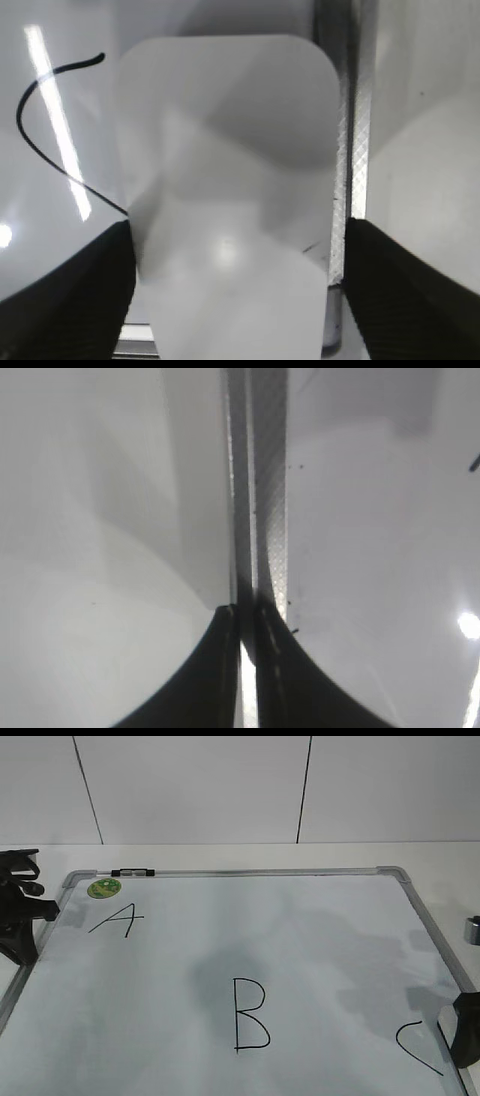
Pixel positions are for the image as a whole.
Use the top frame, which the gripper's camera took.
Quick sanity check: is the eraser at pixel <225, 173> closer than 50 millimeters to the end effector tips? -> Yes.
